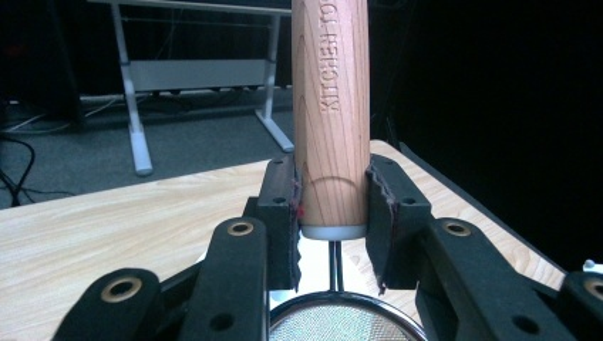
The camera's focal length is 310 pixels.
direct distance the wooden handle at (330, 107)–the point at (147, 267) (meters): 0.35
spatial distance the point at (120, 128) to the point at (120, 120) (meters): 0.10
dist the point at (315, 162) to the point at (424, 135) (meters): 1.46
